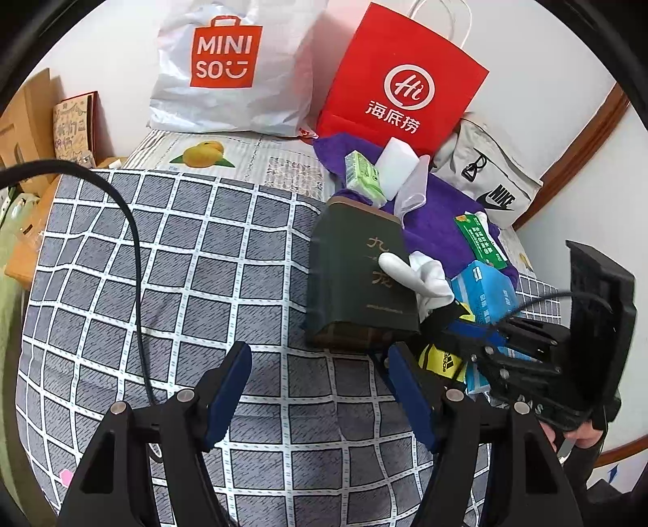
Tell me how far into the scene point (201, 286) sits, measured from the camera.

Roughly 19.3 cm.

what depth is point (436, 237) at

Roughly 34.2 cm.

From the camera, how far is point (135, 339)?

Roughly 14.9 cm.

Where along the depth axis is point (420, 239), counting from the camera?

Roughly 26.8 cm.

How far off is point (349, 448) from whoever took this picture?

Roughly 15.3 cm.

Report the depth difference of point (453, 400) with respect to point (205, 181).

Roughly -15.4 cm.

